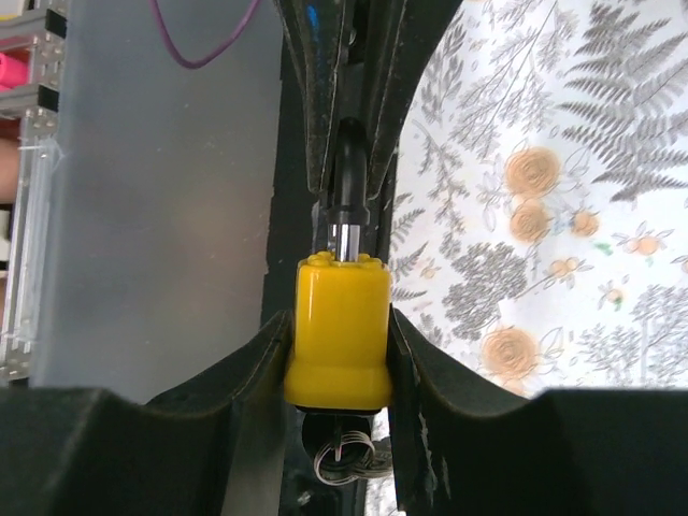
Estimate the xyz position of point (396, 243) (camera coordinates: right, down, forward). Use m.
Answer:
(0.047, -0.017, 0.382)

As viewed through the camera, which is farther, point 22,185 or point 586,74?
point 22,185

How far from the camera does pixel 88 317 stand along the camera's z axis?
0.553 meters

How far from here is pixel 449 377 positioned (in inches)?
3.37

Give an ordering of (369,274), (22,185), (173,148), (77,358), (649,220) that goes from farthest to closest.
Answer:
1. (22,185)
2. (77,358)
3. (173,148)
4. (649,220)
5. (369,274)

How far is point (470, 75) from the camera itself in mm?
363

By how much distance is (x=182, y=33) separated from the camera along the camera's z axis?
20.01 inches

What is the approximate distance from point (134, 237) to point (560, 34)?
49.7cm

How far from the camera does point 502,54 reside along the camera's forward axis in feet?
1.158

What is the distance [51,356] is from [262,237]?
0.384m

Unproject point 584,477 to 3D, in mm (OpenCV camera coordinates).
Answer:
(18, 16, 32)

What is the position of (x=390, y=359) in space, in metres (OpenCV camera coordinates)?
(0.013, 0.027, 0.119)

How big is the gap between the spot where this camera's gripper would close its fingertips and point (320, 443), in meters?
0.045

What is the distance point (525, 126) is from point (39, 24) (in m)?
0.672

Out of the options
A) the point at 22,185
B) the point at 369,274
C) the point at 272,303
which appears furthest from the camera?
the point at 22,185

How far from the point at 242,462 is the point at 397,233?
32.3cm

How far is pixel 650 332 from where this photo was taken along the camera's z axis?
30.1 cm

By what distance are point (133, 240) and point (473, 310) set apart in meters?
0.414

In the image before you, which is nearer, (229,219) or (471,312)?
(471,312)

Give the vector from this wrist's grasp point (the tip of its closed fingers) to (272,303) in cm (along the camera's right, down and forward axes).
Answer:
(-7.2, 2.3, 28.3)

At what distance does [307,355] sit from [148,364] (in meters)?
0.470

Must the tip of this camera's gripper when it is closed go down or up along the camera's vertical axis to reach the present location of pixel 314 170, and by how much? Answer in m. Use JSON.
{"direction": "up", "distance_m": 0.044}

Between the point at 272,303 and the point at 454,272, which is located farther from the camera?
the point at 272,303

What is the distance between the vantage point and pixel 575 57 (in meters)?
0.330

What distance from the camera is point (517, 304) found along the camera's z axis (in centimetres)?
33.9

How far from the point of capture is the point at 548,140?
335 mm

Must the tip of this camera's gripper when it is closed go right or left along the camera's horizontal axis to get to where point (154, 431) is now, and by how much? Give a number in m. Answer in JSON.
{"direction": "left", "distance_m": 0.019}
